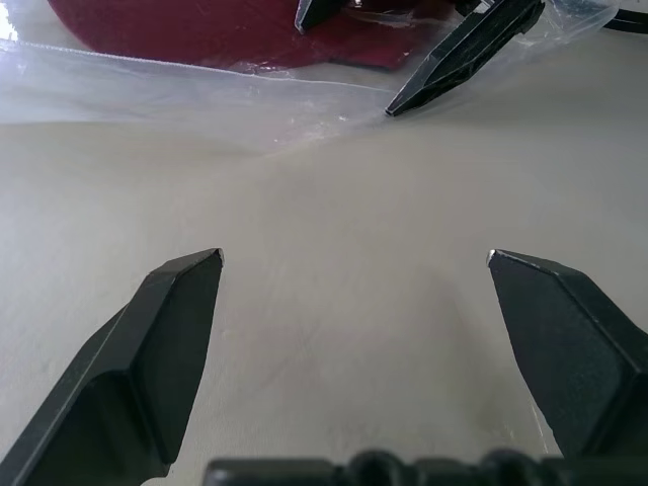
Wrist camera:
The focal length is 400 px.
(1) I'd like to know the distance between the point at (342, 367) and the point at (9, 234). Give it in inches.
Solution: 4.9 inches.
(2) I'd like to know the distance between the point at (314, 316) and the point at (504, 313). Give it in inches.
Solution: 2.2 inches.
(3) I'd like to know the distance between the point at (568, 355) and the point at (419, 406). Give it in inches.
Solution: 1.9 inches.
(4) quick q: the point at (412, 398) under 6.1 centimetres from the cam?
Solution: No.
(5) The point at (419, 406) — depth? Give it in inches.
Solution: 4.3 inches.
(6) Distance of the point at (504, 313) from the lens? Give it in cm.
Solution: 9.5 centimetres.
